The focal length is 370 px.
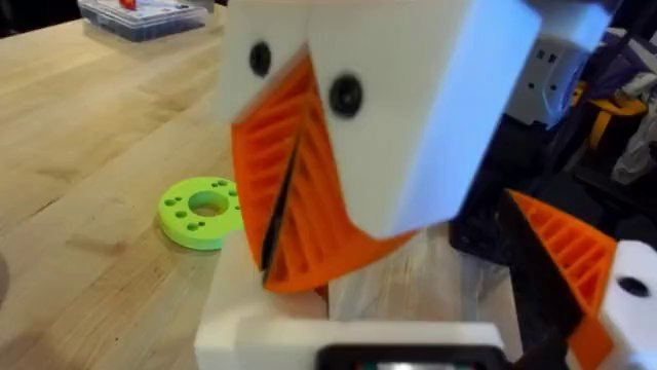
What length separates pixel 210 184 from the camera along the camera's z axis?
384mm

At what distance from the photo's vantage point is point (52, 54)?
0.560 metres

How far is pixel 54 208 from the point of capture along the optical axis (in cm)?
34.1

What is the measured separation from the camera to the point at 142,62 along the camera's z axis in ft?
1.974

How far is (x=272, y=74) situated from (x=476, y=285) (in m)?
0.339

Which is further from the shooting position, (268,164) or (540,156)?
(540,156)

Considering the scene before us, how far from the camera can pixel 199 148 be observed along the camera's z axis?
0.459m

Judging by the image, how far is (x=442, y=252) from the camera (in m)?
0.413

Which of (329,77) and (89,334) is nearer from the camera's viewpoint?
(329,77)

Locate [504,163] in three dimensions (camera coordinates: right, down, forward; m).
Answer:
(0.197, -0.027, 0.411)

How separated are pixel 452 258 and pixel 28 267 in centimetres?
38.9

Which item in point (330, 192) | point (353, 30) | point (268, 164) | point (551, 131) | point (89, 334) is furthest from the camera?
point (551, 131)

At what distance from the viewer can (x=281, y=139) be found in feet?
0.464

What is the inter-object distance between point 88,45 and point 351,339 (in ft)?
2.281

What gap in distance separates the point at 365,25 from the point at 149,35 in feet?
2.320

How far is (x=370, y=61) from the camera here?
0.306 feet

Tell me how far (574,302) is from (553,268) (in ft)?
0.049

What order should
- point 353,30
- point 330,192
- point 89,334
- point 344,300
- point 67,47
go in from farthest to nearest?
point 67,47
point 344,300
point 89,334
point 330,192
point 353,30

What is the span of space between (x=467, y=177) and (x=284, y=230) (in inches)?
2.61

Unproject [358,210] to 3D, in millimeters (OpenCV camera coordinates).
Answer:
(9, 6, 102)

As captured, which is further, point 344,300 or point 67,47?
point 67,47

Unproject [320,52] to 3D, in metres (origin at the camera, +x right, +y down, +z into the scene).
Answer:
(-0.001, -0.038, 0.105)

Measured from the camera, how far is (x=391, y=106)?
9.1 centimetres
